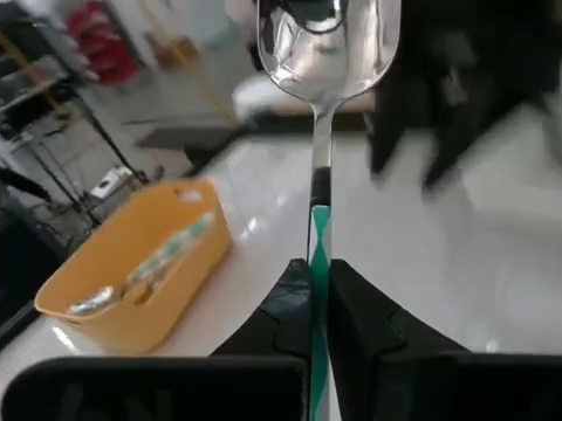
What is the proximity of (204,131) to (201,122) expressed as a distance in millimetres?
282

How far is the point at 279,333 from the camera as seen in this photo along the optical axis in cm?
6.3

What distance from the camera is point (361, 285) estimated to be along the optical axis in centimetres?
8.5

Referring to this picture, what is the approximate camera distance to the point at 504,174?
38.8 cm

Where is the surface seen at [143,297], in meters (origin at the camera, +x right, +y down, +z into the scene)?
(-0.159, 0.101, 0.434)

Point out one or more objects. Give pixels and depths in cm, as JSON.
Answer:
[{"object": "silver spoon", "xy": [329, 42], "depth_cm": 10.7}]

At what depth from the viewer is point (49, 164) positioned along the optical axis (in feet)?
10.399

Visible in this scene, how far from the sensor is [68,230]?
2837mm

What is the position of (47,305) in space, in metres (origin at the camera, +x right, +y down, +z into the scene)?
(-0.254, 0.104, 0.403)

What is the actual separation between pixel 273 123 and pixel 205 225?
32.6 cm

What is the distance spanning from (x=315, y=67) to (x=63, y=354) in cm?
47.4

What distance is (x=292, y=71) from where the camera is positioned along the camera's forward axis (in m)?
0.108

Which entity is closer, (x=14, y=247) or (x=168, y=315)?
(x=168, y=315)

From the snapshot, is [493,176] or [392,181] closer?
[493,176]

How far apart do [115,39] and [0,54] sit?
7.873ft

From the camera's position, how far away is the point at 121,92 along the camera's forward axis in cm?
490.0

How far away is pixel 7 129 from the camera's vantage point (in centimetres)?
248.4

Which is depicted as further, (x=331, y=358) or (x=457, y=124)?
(x=457, y=124)
